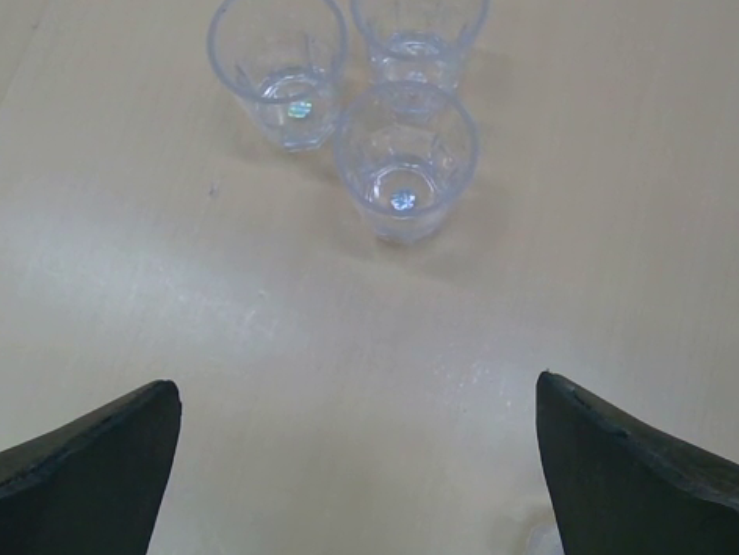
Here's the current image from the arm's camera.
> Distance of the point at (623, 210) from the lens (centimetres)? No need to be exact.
34 centimetres
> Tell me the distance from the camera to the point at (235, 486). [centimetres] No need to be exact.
31 centimetres
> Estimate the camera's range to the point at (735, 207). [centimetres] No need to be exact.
34 centimetres
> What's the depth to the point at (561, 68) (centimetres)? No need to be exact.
36 centimetres
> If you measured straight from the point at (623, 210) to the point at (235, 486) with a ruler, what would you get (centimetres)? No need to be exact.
25 centimetres
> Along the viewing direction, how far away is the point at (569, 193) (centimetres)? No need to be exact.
34 centimetres
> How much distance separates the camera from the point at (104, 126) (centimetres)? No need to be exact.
36 centimetres
